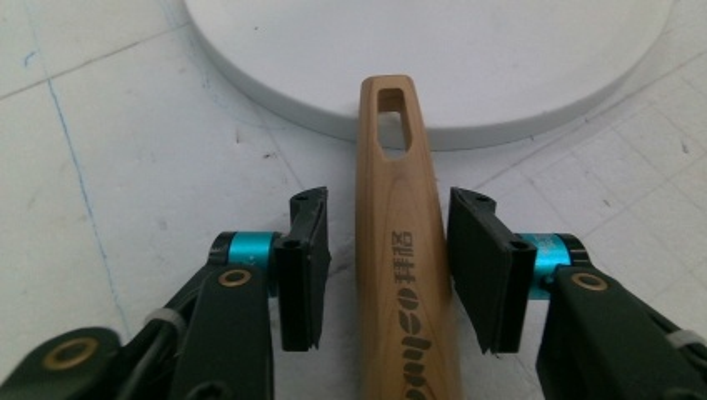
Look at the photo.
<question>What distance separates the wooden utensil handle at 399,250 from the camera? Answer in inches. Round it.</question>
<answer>3</answer>
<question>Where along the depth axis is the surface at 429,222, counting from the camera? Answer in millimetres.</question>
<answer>87</answer>
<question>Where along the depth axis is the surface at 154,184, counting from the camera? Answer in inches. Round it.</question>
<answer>5</answer>
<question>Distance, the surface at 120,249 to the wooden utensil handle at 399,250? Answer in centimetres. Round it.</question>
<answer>9</answer>
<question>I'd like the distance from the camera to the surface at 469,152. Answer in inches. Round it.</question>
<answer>5</answer>
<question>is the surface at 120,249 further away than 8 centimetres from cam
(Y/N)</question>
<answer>Y.</answer>
